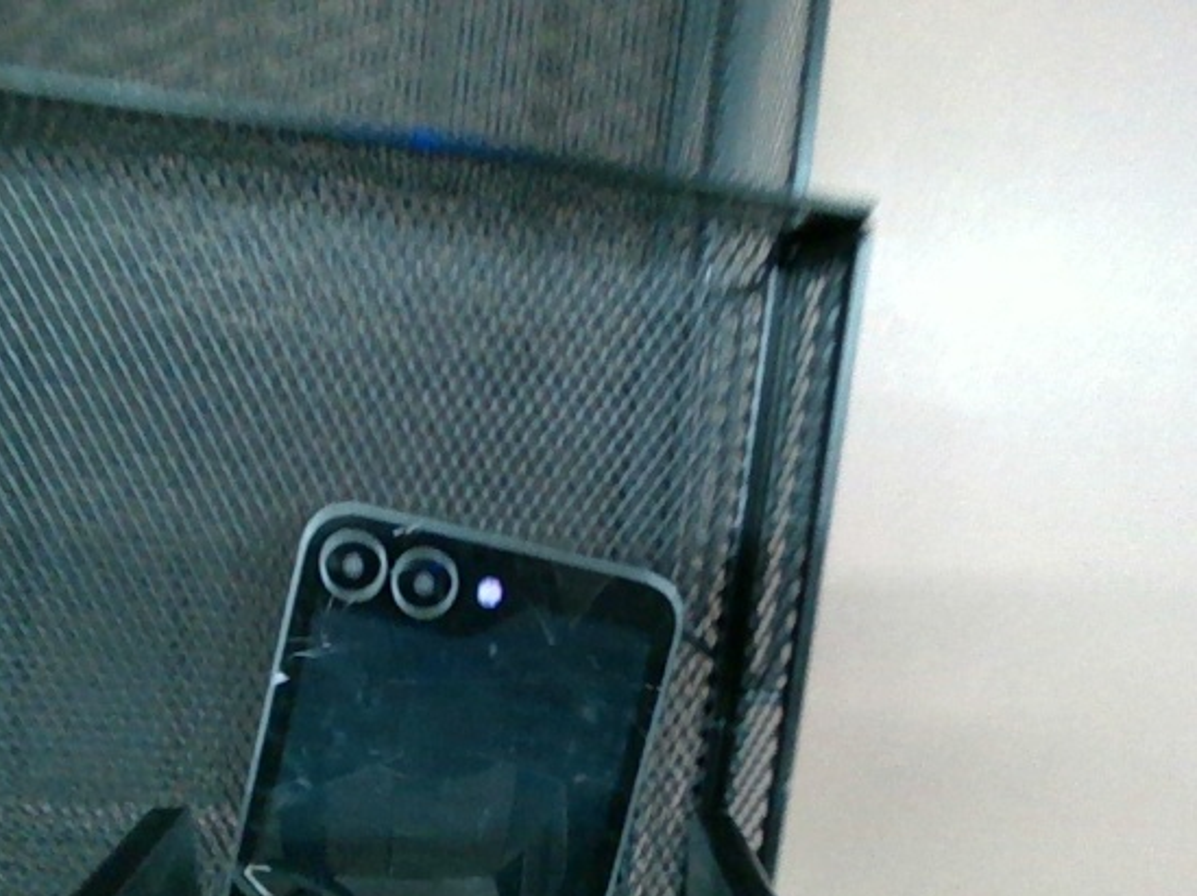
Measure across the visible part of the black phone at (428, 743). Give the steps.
Actual span ≈ 7.0 cm
Endpoints: (269, 706), (632, 791)
Apparent span = √((632 − 269)² + (791 − 706)²) = 373 px
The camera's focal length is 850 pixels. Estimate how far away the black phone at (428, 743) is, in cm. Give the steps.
Distance = focal length × actual span ÷ apparent span = 850 × 7.0 ÷ 373 = 16.0 cm
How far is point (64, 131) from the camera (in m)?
0.137
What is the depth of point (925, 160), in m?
0.290
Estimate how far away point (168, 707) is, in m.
0.292
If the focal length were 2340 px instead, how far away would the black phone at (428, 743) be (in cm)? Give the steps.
Distance = focal length × actual span ÷ apparent span = 2340 × 7.0 ÷ 373 = 43.9 cm
